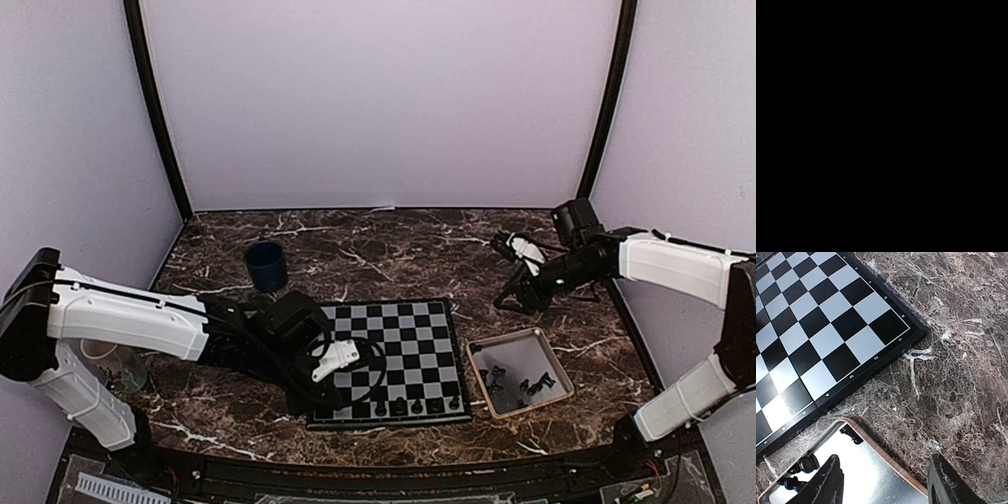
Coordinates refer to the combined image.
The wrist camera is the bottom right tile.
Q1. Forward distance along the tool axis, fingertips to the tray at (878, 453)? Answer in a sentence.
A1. Along the tool axis, the tray at (878, 453) sits beyond the tool tip by 2.6 inches.

